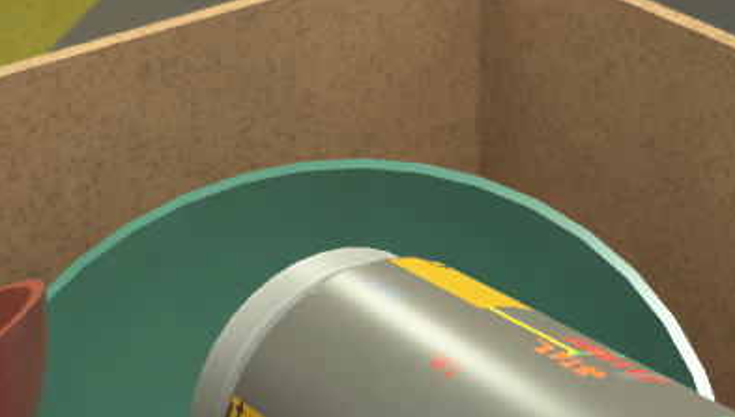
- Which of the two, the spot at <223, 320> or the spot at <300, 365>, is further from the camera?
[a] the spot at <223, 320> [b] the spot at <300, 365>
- [a]
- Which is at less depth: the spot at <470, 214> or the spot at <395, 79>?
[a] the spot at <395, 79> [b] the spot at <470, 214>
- [b]
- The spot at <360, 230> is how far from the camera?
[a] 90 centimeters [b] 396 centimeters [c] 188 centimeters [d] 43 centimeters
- [d]
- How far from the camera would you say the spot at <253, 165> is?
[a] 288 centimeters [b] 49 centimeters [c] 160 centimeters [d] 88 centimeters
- [b]
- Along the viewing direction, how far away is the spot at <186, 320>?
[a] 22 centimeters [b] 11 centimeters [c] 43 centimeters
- [c]
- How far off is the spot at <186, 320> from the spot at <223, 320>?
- 1 centimeter
